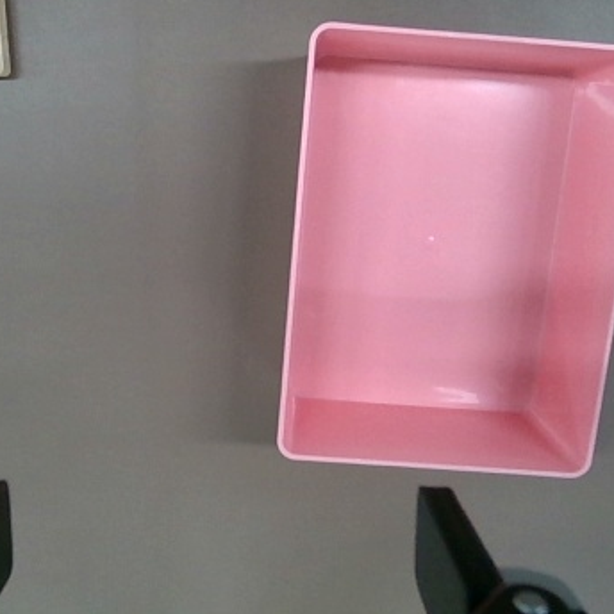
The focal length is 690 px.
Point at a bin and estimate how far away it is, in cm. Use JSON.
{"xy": [466, 245], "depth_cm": 59.3}
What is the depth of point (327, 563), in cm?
64.7
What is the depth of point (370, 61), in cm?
56.7
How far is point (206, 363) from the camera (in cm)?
61.6
